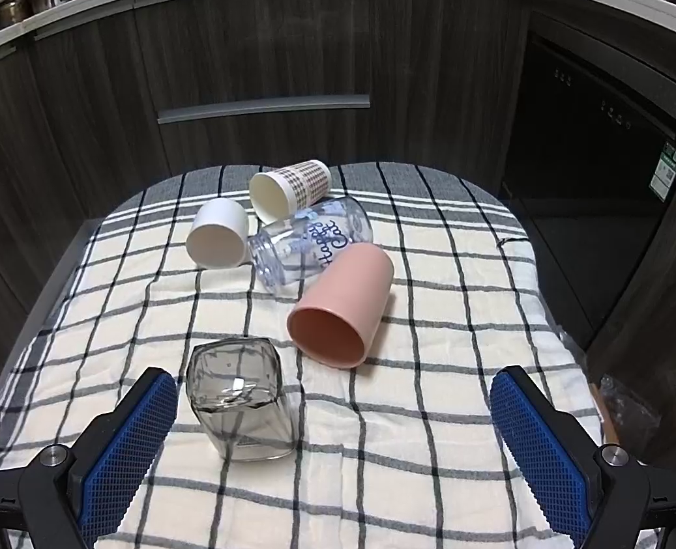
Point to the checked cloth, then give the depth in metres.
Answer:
(327, 494), 0.268 metres

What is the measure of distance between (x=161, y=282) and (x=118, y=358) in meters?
0.108

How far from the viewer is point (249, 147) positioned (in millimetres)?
1060

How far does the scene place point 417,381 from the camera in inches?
13.39

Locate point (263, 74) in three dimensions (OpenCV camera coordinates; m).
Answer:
(-0.191, -0.509, 0.917)

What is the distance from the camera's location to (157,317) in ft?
1.299

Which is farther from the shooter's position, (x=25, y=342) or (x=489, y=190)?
(x=489, y=190)

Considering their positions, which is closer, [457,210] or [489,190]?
[457,210]

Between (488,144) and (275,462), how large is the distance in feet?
3.436

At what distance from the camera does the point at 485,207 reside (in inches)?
20.48

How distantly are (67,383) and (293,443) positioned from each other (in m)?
0.242

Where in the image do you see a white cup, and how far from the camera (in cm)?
(218, 240), 41.8 cm

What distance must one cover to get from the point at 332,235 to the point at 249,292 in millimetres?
109

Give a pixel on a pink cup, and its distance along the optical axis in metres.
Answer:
(343, 302), 0.319 metres

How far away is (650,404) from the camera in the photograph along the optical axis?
481mm

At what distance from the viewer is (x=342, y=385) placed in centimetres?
34.1

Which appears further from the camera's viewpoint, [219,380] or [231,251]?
[231,251]

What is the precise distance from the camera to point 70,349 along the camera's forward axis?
359 mm

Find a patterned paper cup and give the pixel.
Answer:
[291,191]

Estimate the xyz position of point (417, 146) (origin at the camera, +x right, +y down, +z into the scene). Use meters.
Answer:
(0.225, -0.358, 1.070)

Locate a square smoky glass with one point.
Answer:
[238, 408]

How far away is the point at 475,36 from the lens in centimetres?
84.3

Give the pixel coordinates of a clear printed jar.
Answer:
(311, 243)
